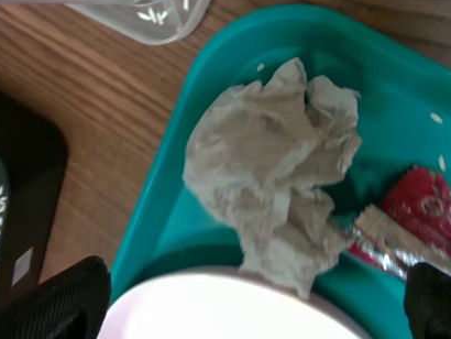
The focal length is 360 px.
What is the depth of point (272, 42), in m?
0.143
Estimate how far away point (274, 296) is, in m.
0.173
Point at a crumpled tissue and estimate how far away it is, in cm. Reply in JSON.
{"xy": [274, 166], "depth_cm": 11.7}
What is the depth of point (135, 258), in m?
0.195
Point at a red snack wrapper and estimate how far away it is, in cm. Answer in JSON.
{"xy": [446, 221], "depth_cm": 13.5}
